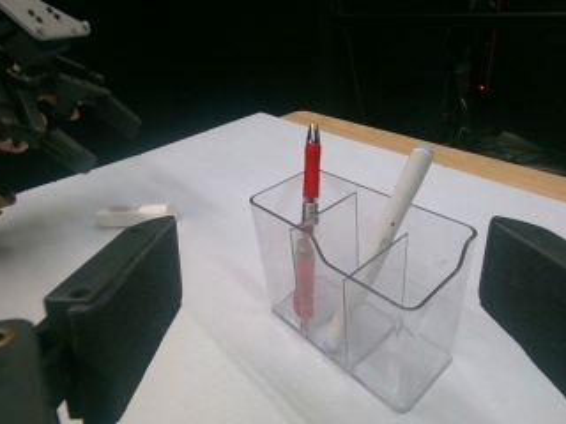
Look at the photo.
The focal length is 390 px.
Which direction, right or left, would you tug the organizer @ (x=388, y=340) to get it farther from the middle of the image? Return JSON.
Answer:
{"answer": "right"}
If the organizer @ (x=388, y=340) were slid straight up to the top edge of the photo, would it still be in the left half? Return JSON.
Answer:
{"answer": "no"}
